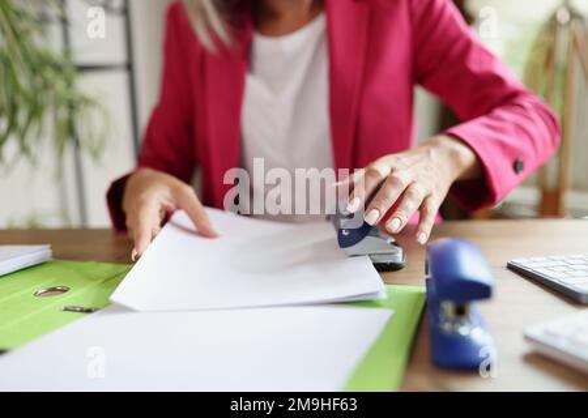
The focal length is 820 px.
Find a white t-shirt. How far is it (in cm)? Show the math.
Position in the image: (286, 107)
Edge pixels: (281, 220), (299, 29)
Span in the image = sqrt((299 - 281)^2 + (220 - 29)^2) = 192 px
True span: about 26.8 cm
Depth = focal length * true span / span in the image = 820 * 26.8 / 192 = 114.5 cm
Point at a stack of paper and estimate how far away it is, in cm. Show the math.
Position in the image: (245, 267)
Edge pixels: (130, 272), (373, 267)
Span in the image = sqrt((373 - 130)^2 + (272 - 267)^2) = 243 px
True span: about 22.0 cm
Depth = focal length * true span / span in the image = 820 * 22.0 / 243 = 74.2 cm
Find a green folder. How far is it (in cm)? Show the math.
Position in the image: (390, 341)
Edge pixels: (370, 391), (412, 286)
Span in the image = sqrt((412 - 370)^2 + (391 - 286)^2) = 113 px
True span: about 8.0 cm
Depth = focal length * true span / span in the image = 820 * 8.0 / 113 = 58.1 cm
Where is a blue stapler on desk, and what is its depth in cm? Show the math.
Position in the image: (457, 305)
Edge pixels: (452, 239), (463, 369)
Span in the image = sqrt((463 - 452)^2 + (369 - 239)^2) = 130 px
True span: about 8.9 cm
Depth = focal length * true span / span in the image = 820 * 8.9 / 130 = 56.1 cm
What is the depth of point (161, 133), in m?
1.17
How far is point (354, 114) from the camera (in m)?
1.07
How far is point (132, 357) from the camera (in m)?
0.59
